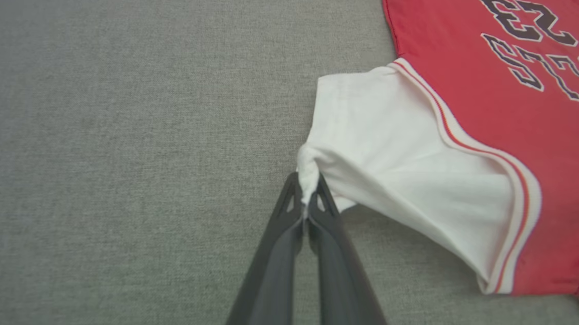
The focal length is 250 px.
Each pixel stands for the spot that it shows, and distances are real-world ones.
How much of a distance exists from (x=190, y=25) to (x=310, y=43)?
0.092 m

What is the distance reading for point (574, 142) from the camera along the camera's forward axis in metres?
0.146

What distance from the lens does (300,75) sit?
168 mm

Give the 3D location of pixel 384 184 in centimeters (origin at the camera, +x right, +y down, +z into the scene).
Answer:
(4.4, 1.0, 11.5)

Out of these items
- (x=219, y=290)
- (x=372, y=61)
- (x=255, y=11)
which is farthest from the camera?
(x=255, y=11)

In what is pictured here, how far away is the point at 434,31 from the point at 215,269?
8.99 inches

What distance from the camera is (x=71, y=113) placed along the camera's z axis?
146mm

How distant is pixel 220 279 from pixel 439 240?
0.341 feet

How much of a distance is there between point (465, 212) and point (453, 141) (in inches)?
1.54

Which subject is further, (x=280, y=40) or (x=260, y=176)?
(x=280, y=40)

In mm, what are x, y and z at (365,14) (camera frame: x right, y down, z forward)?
(64, -125, 208)

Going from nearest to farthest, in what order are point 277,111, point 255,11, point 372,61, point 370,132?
1. point 370,132
2. point 277,111
3. point 372,61
4. point 255,11

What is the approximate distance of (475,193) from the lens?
11.5 centimetres

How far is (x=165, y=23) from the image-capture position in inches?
7.43

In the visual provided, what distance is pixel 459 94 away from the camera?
16.0cm

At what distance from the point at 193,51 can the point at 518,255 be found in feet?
0.739

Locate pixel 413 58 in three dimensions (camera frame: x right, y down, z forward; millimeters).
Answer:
(89, -74, 175)

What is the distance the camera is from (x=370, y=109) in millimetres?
142

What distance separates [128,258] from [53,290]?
0.109 ft

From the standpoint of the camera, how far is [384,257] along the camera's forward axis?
0.404 feet

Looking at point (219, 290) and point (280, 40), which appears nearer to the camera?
point (219, 290)

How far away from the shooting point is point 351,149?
0.126 m

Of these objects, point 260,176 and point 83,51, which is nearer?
point 260,176
